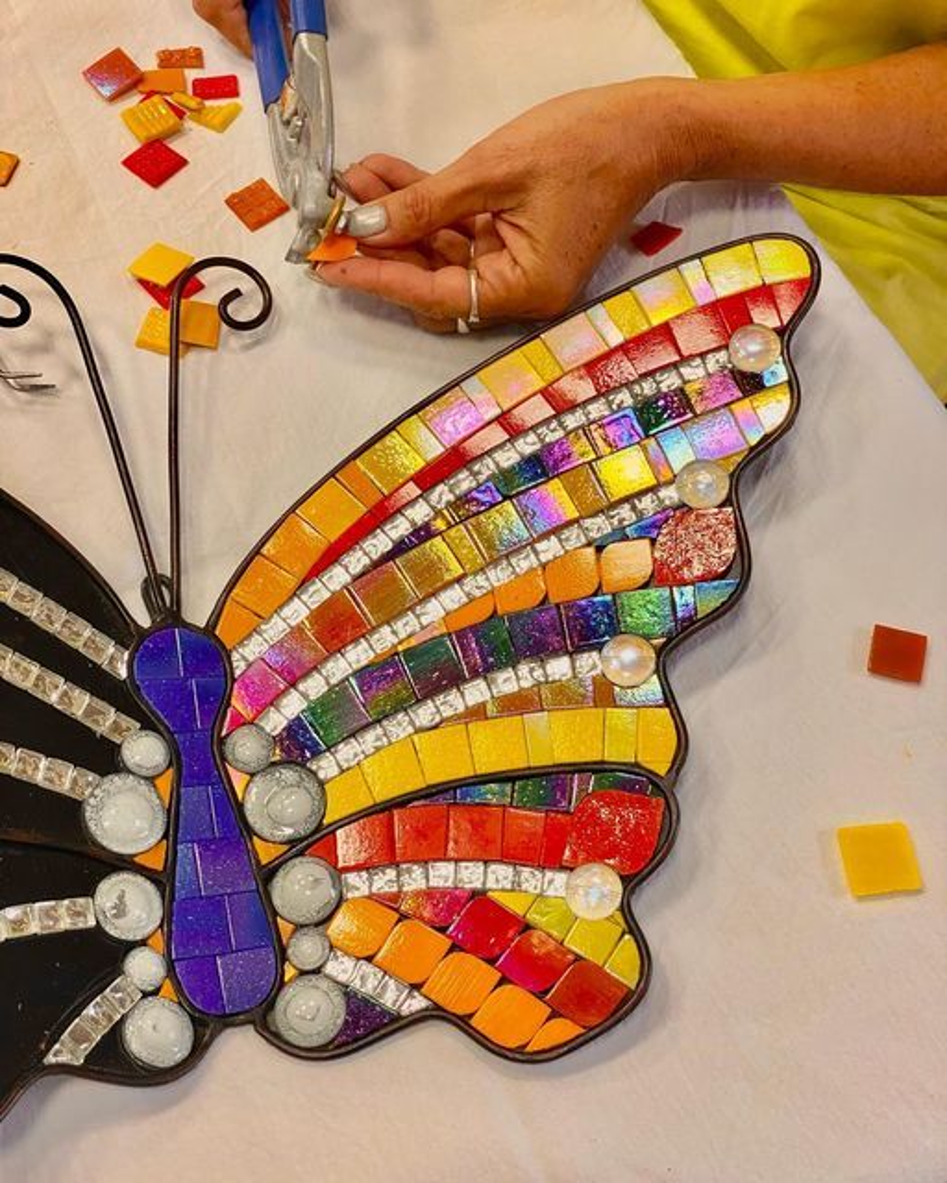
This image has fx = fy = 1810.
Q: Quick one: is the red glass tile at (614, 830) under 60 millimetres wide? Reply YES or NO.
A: YES
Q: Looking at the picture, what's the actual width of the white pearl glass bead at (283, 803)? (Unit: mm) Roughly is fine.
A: I'd say 31 millimetres.
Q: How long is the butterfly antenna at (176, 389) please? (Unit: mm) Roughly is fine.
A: Around 161 millimetres, longest side.
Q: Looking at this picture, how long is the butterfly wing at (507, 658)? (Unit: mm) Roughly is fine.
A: 332 millimetres or so.
